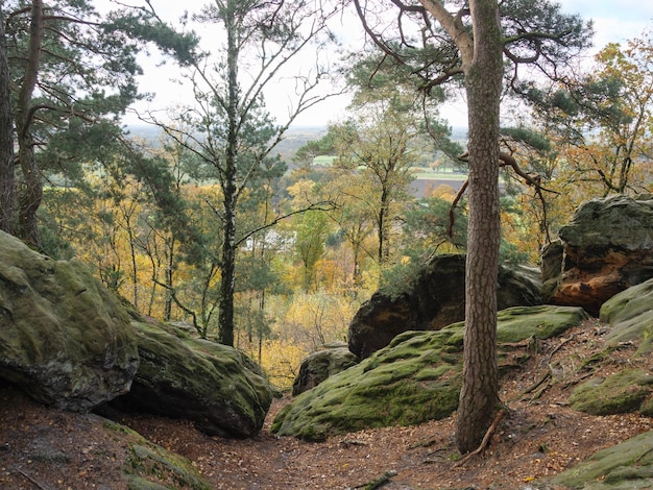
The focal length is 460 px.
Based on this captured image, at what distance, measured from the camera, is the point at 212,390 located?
7.29m

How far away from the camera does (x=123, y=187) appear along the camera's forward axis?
1037 centimetres

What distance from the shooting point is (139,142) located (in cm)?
1062

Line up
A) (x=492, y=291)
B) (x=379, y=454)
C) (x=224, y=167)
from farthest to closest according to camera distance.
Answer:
(x=224, y=167) → (x=379, y=454) → (x=492, y=291)

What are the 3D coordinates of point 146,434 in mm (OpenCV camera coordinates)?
(-2459, 2587, 6230)

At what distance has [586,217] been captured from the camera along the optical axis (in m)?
10.3

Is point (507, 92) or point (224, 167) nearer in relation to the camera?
point (507, 92)

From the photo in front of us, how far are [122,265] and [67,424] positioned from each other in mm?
24911

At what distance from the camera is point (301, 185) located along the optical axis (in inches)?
1214

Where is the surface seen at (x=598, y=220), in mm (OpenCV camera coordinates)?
(6020, -543, 10102)

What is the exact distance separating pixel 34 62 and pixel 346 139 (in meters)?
14.3

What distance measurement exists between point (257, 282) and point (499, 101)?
14891 millimetres

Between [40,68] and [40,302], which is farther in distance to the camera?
[40,68]

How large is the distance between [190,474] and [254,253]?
2179 centimetres

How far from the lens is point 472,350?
5875 mm

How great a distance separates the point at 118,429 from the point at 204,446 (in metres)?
1.94

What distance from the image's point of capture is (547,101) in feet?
27.3

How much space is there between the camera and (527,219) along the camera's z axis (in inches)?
898

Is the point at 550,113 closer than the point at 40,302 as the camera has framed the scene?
No

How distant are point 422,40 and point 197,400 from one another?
7322 mm

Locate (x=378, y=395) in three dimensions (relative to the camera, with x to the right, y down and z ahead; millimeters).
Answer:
(1010, 2947, 8914)

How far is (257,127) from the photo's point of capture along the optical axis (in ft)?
48.0

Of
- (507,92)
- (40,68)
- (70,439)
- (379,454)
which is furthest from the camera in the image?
(40,68)
